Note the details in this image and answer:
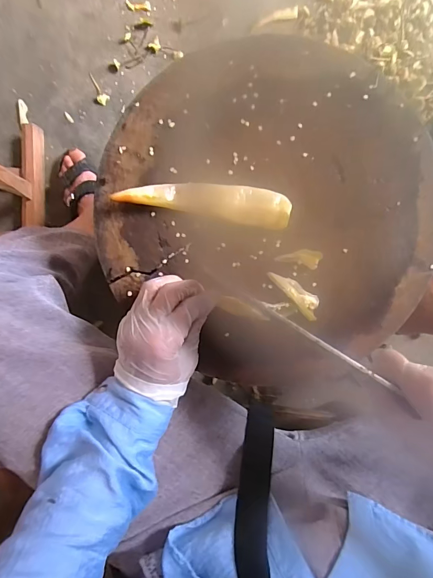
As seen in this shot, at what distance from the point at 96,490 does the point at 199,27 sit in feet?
2.727

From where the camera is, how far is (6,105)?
2.504ft

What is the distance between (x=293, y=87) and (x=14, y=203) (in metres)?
0.637

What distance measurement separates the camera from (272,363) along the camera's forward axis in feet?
2.519

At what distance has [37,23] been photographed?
0.761 meters

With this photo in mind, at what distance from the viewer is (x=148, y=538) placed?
35.1 centimetres

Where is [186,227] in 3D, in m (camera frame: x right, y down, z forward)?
(-0.031, -0.063, 0.379)

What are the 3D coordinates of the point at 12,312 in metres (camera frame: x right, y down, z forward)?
(-0.197, 0.022, 0.353)

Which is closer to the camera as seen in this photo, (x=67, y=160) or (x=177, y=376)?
(x=177, y=376)

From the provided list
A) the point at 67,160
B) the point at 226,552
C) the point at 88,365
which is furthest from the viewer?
the point at 67,160

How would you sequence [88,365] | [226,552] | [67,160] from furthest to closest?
[67,160] → [88,365] → [226,552]

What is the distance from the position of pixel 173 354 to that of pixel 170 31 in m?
0.730

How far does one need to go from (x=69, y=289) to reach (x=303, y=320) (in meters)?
0.316

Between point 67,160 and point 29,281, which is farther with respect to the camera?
point 67,160

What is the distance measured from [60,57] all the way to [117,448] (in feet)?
2.615

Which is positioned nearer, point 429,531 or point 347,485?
point 429,531

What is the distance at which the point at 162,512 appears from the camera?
361 mm

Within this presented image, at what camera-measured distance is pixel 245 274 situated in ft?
1.253

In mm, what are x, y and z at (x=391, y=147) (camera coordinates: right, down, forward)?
(176, -143, 370)

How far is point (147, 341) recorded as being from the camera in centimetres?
30.9

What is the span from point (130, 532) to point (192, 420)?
119 millimetres

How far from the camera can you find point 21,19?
0.767m

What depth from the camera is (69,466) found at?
12.13 inches
